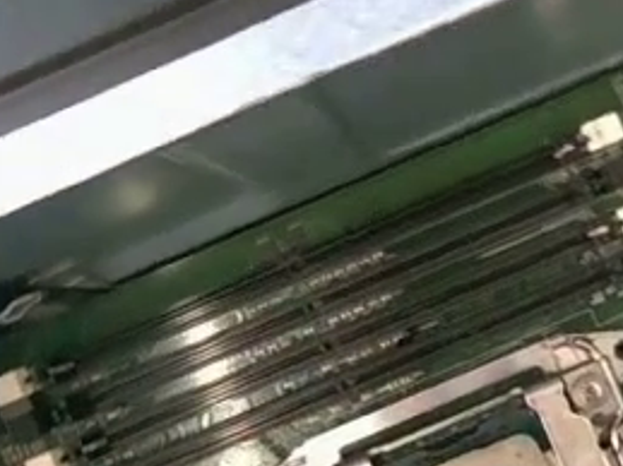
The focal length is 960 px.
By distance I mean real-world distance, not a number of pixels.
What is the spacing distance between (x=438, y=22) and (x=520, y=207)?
14.7 centimetres

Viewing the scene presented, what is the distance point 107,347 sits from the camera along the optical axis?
23.8 cm

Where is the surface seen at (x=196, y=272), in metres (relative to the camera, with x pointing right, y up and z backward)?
(-0.028, -0.010, -0.237)

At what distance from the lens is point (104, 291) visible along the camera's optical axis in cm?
24.0

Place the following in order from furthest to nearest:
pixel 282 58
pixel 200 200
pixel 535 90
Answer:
1. pixel 535 90
2. pixel 200 200
3. pixel 282 58

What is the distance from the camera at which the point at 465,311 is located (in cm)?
22.7

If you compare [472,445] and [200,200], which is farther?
[472,445]

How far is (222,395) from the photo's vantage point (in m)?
0.234

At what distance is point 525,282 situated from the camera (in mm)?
225

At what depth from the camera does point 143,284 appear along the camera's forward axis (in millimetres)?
239

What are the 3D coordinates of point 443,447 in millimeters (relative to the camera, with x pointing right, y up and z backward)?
(32, -51, -224)

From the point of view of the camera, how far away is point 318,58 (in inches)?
3.33

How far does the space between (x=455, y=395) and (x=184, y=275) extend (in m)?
0.072

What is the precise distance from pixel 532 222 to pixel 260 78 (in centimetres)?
15.1

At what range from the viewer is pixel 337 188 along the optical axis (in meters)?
0.228

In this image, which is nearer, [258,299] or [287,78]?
[287,78]

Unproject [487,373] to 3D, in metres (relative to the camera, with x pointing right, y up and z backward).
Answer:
(0.042, -0.034, -0.225)

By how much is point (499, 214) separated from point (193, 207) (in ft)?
0.239

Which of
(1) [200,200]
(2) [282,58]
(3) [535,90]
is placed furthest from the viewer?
(3) [535,90]

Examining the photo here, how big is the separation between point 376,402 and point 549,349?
44 mm

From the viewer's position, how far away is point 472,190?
226 mm
